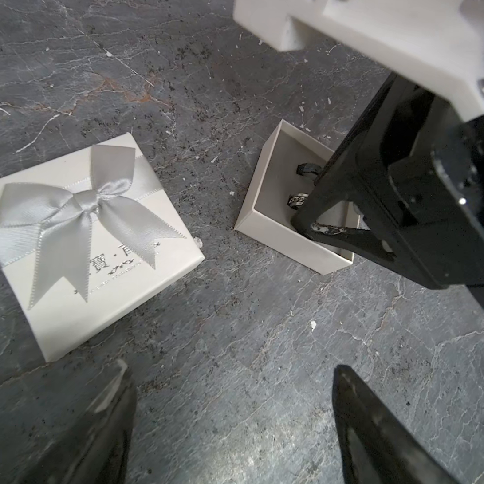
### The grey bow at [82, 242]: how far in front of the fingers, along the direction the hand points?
about 4.9 centimeters

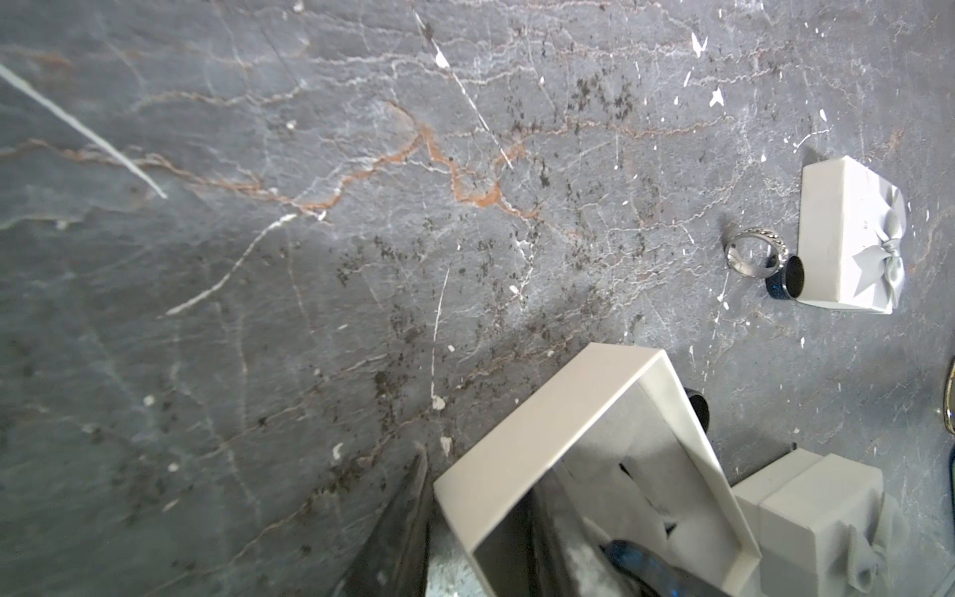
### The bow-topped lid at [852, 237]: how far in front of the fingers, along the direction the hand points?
about 10.0 centimeters

